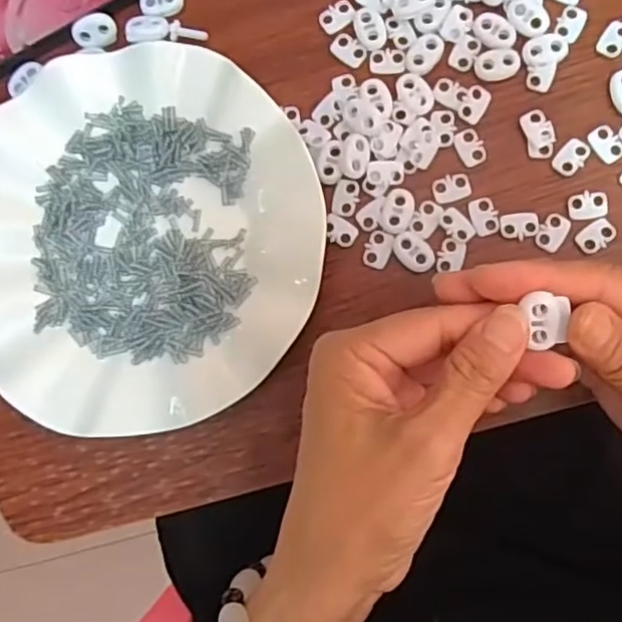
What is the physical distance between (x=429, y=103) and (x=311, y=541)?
21.7 centimetres

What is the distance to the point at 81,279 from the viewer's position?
0.34 metres

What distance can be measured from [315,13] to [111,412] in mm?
227

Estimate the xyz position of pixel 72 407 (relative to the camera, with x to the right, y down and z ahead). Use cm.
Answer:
(-11.4, 4.6, 32.1)

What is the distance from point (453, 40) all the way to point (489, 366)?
184 mm

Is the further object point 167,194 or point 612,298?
point 167,194

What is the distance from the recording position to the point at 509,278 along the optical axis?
23.2 centimetres

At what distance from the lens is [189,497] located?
336mm

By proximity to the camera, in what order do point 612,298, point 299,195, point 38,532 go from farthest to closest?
point 38,532 > point 299,195 > point 612,298

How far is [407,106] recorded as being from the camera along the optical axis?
322mm

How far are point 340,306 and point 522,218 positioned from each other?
3.97 inches

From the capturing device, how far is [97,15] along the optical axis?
339mm

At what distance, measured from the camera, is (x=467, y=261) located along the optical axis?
1.038ft

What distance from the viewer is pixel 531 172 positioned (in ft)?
1.03

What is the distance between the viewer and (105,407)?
1.053 feet

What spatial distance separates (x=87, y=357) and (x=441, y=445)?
19.5cm

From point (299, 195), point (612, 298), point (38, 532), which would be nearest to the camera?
point (612, 298)

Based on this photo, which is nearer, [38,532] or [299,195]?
[299,195]

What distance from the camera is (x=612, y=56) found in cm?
31.0

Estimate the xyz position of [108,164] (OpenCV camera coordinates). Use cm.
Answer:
(-10.4, -7.6, 33.7)

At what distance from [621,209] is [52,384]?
0.29 m

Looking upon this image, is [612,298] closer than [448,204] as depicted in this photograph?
Yes

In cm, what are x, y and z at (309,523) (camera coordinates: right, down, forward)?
(0.0, 7.1, 22.2)
